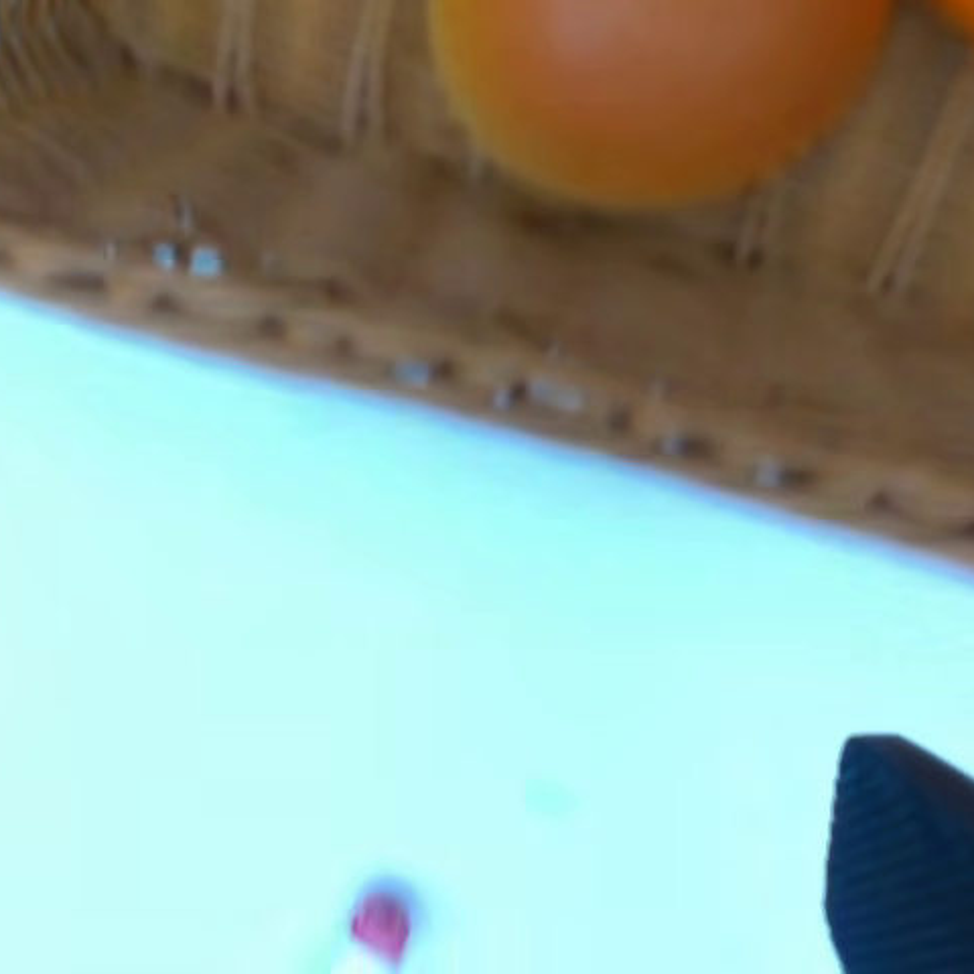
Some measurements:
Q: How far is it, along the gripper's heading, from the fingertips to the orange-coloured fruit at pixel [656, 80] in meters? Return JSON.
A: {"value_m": 0.106}
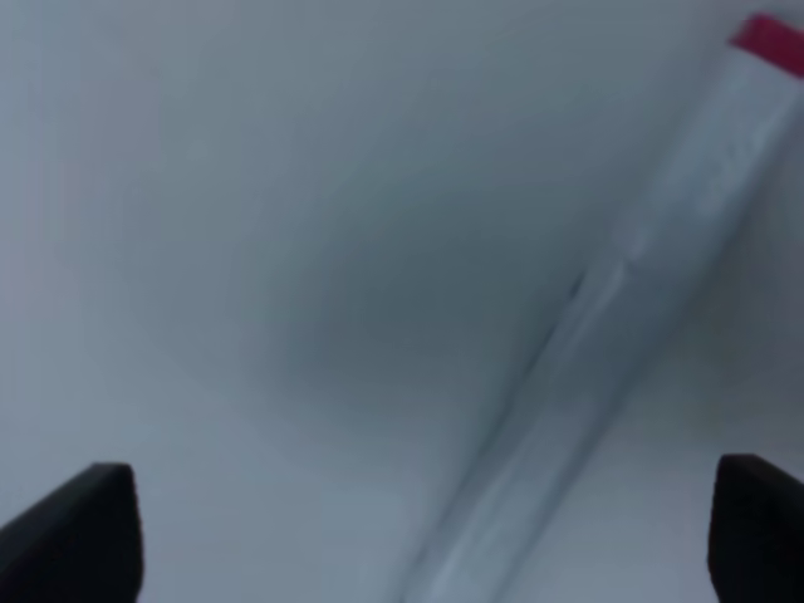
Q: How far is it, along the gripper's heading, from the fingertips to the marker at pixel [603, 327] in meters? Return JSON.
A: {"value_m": 0.022}
